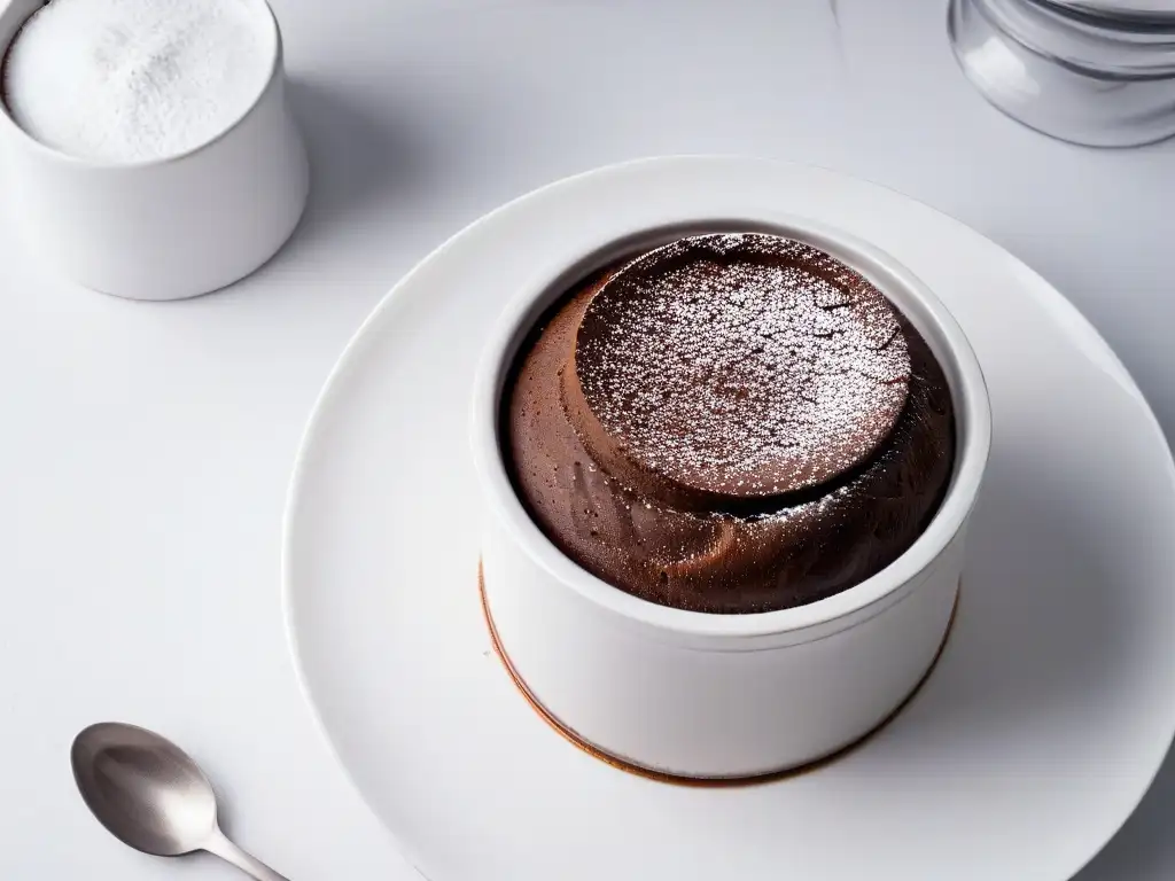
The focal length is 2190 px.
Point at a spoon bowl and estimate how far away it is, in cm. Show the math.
Pixel: (144, 788)
Edge pixels: (78, 735), (207, 840)
Apparent size = √((207 − 78)² + (840 − 735)²) = 166 px
Actual size ≈ 3.2 cm
Distance = focal length × actual size ÷ apparent size = 2190 × 3.2 ÷ 166 = 42.2 cm
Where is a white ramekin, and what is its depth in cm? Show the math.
Pixel: (721, 657)
Edge pixels: (532, 695), (988, 428)
Apparent size = √((988 − 532)² + (695 − 428)²) = 528 px
Actual size ≈ 9.1 cm
Distance = focal length × actual size ÷ apparent size = 2190 × 9.1 ÷ 528 = 37.7 cm
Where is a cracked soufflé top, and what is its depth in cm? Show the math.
Pixel: (728, 427)
Edge pixels: (505, 412), (952, 437)
Apparent size = √((952 − 505)² + (437 − 412)²) = 448 px
Actual size ≈ 7.7 cm
Distance = focal length × actual size ÷ apparent size = 2190 × 7.7 ÷ 448 = 37.6 cm
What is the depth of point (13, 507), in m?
0.466
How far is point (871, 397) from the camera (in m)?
0.376
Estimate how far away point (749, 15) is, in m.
0.547
